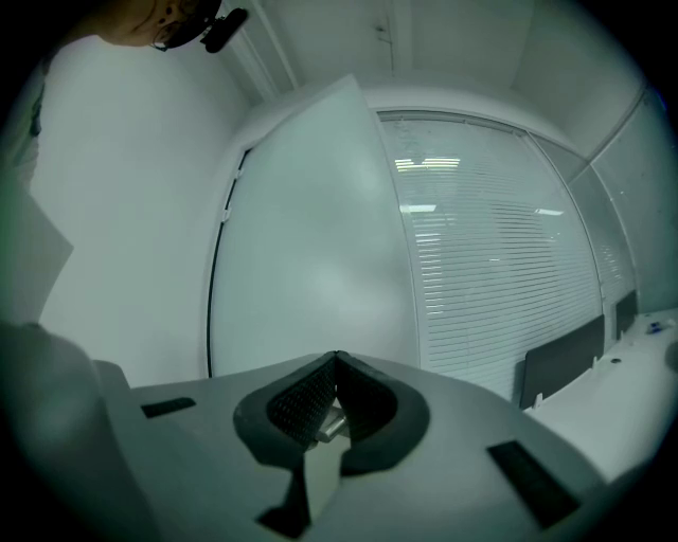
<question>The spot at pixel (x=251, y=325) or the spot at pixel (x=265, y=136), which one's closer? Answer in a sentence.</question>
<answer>Comparing the spot at pixel (x=265, y=136) with the spot at pixel (x=251, y=325), the nearer to the camera is the spot at pixel (x=251, y=325).</answer>
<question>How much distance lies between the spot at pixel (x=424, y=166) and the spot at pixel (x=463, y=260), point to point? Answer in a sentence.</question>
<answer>The 3D distance between the spot at pixel (x=424, y=166) and the spot at pixel (x=463, y=260) comes to 17.7 in.</answer>
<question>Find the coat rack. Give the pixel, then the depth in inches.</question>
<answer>I don't see the coat rack anywhere in the frame.</answer>
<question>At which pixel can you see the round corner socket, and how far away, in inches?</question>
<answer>I don't see any round corner socket in this image.</answer>
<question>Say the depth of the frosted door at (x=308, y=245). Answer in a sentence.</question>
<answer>Looking through the camera, the frosted door at (x=308, y=245) is about 25.0 in away.</answer>
